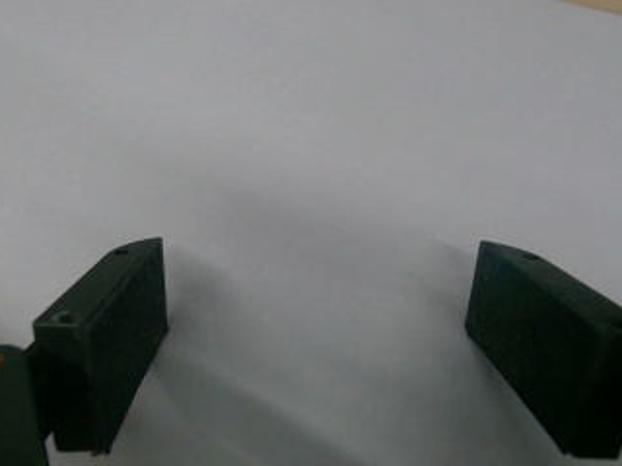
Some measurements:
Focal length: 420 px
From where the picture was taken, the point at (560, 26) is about 172 mm away.
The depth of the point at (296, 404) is 94 mm.
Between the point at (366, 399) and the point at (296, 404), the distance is 16 mm.
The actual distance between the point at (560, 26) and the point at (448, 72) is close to 57 mm.
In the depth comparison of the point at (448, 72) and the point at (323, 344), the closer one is the point at (323, 344).
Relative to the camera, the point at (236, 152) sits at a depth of 129 mm.
